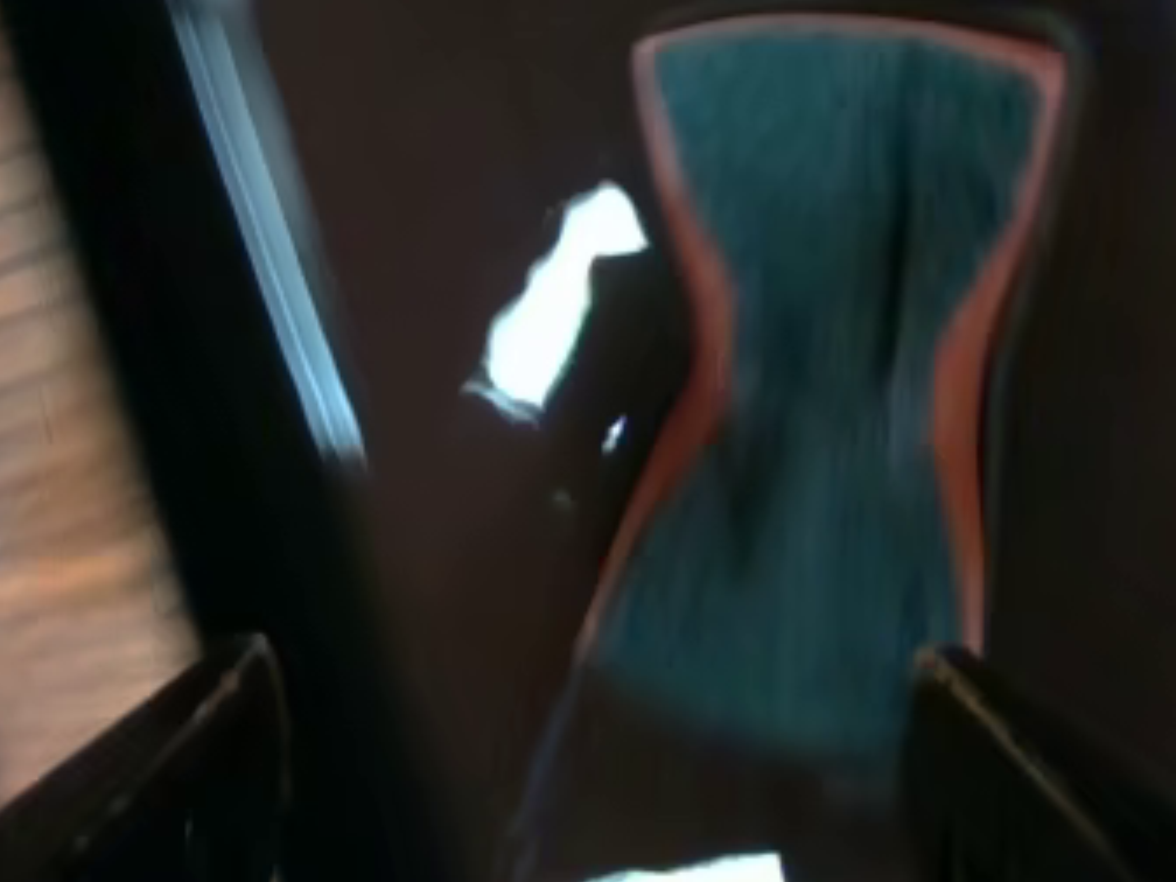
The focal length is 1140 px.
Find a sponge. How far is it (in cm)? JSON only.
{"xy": [852, 131], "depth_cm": 13.1}
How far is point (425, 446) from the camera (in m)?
0.176
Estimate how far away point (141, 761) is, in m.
0.070
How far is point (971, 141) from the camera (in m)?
0.131
